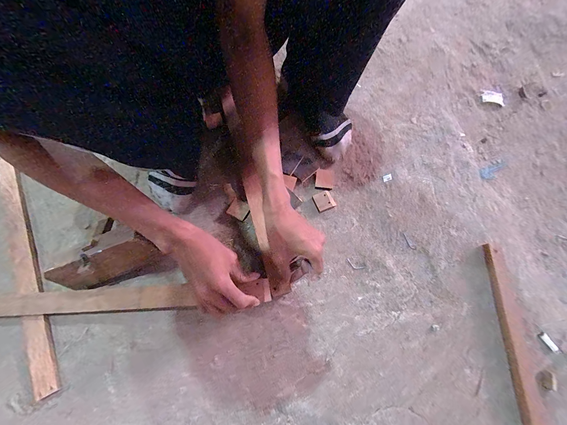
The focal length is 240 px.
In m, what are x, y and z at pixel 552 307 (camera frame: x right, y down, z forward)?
(0.456, 0.161, 0.416)

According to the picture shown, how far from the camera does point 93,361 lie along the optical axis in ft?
1.342

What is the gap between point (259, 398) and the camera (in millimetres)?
385

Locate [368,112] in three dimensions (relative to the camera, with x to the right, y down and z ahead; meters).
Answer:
(0.188, -0.222, 0.542)

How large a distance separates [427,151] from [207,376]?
586 millimetres

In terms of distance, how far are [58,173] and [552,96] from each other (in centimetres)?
96.3

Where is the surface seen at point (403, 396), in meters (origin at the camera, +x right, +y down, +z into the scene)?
(0.185, 0.283, 0.376)

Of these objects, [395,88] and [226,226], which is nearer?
[226,226]

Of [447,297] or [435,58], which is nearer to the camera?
[447,297]

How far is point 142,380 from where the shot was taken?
1.301ft

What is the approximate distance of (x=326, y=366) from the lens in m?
0.394

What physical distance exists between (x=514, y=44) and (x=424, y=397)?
2.633 feet

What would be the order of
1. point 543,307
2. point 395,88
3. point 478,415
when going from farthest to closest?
point 395,88 > point 543,307 > point 478,415

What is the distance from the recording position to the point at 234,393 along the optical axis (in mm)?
389

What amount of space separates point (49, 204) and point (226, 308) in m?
0.449

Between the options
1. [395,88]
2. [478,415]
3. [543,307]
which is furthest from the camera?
[395,88]

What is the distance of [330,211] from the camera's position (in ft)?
1.563

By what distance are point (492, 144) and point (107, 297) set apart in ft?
2.652

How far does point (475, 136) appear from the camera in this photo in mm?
531

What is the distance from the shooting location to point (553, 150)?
0.526 meters

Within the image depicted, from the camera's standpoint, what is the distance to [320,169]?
49.7 centimetres

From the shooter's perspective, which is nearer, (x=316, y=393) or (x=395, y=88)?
(x=316, y=393)

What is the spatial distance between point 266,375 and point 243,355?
0.047m
